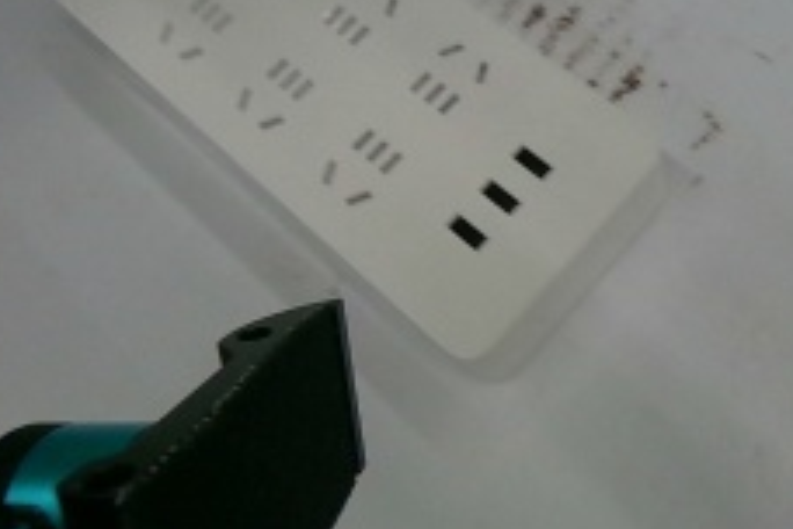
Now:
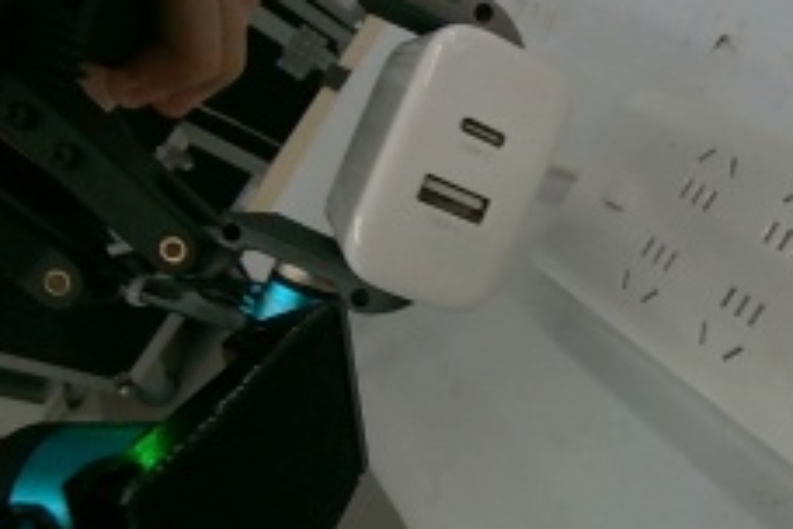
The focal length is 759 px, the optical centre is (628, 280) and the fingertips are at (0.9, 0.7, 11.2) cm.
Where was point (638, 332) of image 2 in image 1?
[171, 88]
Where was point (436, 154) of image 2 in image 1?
out of view
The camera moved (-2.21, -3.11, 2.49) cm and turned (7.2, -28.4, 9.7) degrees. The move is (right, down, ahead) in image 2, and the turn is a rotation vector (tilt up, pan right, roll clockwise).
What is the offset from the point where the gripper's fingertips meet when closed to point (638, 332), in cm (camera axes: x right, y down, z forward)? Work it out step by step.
Match in image 1: (171, 88)
Lens distortion: small
Without the rotation = (171, 88) rotated by (-7.2, 28.4, -9.7) degrees = (582, 246)
Parallax in y = 246 - 332 = -86 px
Pixels from centre = 246 - 280 = -34 px
Depth = (focal length * move down - pixels from centre * move ahead) / parallax = (759 * (-3.11) - (-34) * 2.49) / (-86) = (-2360.49 - (-84.66)) / (-86) = -2275.83 / (-86) = 26.5 cm
Right of the camera = (x - centre x) * depth / focal length = (638 - 628) * 26.5 / 759 = 0.3 cm
Down from the camera = (y - centre y) * depth / focal length = (332 - 280) * 26.5 / 759 = 1.8 cm
From the fingertips = (right, down, depth) - fingertips = (0.3, 1.8, 26.5) - (0.9, 0.7, 11.2) = (-0.6, 1.1, 15.3) cm
Between the fingers? no
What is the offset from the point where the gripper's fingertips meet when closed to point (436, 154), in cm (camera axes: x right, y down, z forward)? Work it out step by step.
Match in image 1: out of view, so can't triangulate
Estimated depth ≈ 13.9 cm
Right of the camera = (x - centre x) * depth / focal length = (436 - 628) * 13.9 / 759 = -3.5 cm
Down from the camera = (y - centre y) * depth / focal length = (154 - 280) * 13.9 / 759 = -2.3 cm
From the fingertips = (right, down, depth) - fingertips = (-3.5, -2.3, 13.9) - (0.9, 0.7, 11.2) = (-4.4, -3.0, 2.7) cm
Between the fingers? no
